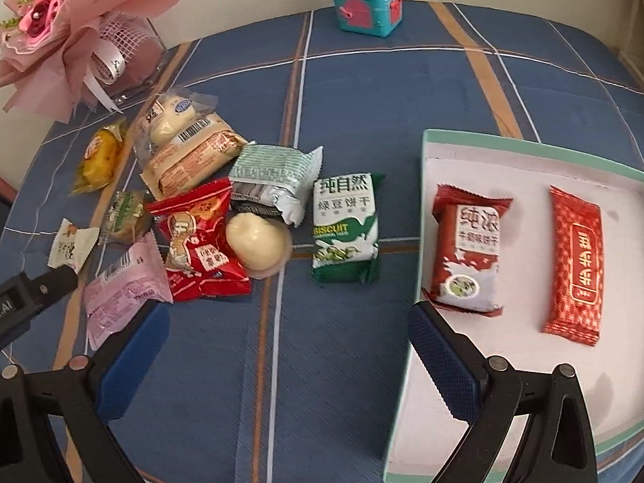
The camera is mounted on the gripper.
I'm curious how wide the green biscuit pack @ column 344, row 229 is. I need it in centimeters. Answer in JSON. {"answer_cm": 4}
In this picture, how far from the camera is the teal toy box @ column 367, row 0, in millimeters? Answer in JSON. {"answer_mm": 256}
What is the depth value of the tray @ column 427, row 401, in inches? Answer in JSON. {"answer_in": 5}
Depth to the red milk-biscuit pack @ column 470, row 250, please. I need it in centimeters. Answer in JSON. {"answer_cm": 14}
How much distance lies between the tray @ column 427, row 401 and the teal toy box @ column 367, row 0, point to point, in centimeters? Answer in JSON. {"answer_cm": 39}
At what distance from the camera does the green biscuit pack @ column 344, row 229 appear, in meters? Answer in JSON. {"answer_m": 0.18}
